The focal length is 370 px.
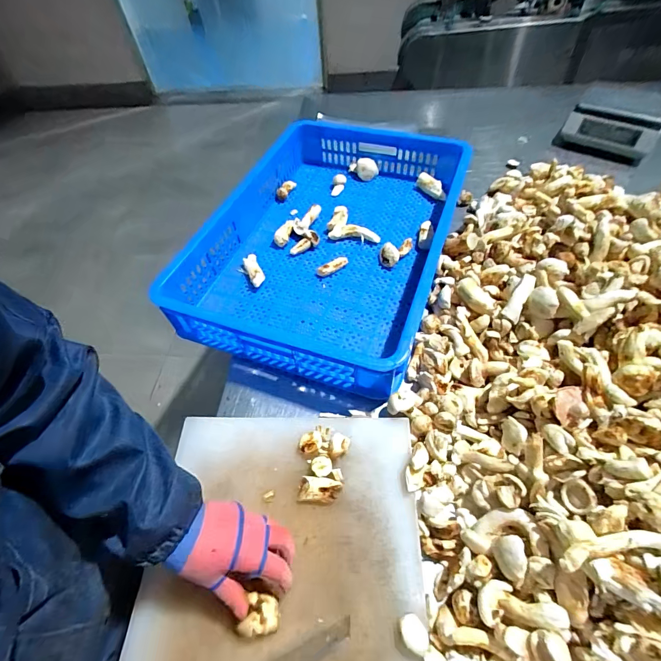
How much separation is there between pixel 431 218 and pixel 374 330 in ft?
0.98

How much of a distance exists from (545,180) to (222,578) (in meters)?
0.85

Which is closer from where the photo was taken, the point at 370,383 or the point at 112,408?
the point at 112,408

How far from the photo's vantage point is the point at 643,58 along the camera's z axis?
127.8 cm

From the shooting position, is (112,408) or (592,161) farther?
(592,161)

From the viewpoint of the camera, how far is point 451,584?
392 mm

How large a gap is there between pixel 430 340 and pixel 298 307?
0.24 m

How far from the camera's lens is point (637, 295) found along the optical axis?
467 mm

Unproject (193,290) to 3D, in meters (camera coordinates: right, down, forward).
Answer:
(-0.247, -0.072, 0.658)

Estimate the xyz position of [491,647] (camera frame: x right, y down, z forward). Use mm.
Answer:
(156, 308, 356)

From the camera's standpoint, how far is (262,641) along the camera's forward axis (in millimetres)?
384

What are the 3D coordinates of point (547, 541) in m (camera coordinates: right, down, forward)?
(0.227, 0.220, 0.383)

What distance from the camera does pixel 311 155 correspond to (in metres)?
0.93

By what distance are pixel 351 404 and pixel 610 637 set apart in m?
0.35

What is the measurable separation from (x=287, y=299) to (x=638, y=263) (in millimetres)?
540

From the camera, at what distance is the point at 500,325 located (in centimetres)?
56.2

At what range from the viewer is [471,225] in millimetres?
716

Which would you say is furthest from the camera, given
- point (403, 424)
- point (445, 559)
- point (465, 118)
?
point (465, 118)

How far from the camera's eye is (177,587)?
16.23 inches

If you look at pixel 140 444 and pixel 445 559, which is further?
pixel 445 559

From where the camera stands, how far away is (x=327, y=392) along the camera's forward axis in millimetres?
566

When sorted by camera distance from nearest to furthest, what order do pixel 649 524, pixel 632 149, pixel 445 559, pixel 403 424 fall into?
1. pixel 649 524
2. pixel 445 559
3. pixel 403 424
4. pixel 632 149

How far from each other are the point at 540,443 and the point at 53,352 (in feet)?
1.62
